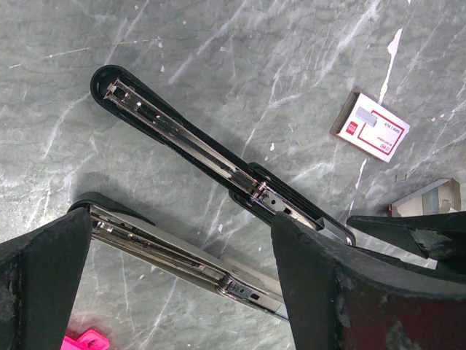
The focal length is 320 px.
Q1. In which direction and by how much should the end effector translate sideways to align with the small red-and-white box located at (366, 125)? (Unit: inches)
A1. 6.1in right

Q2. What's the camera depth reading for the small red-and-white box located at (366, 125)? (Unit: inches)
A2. 10.6in

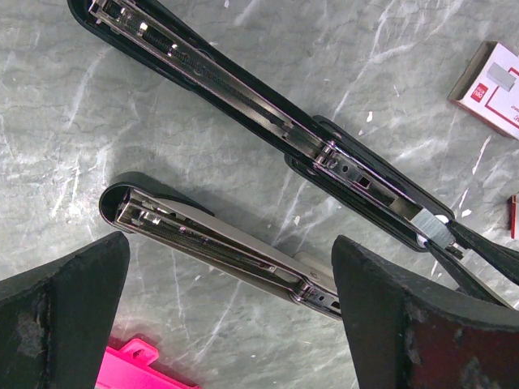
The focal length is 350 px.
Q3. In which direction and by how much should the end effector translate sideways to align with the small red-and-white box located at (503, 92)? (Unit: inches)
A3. 6.8in right

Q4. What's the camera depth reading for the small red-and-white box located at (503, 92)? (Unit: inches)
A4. 8.8in

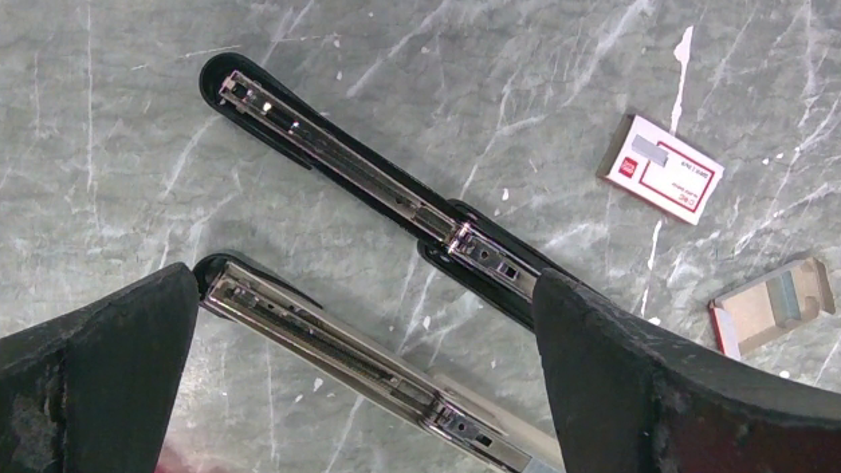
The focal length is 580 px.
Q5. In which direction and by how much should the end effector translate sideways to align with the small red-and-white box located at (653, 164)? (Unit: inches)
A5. 6.1in right

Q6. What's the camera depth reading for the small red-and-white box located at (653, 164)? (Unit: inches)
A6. 12.8in

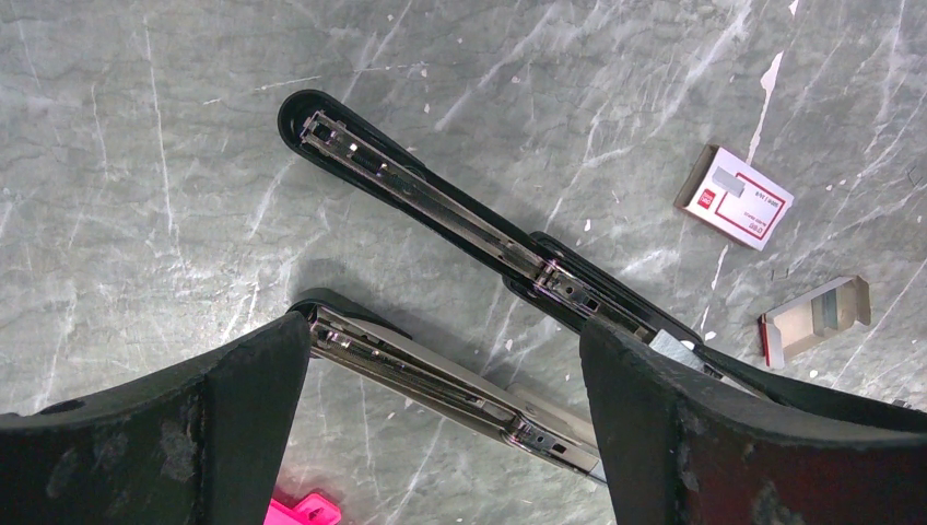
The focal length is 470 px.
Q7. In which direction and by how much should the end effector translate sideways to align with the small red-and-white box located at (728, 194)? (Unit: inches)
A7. 6.3in right

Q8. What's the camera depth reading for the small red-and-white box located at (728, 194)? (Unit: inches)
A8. 10.7in

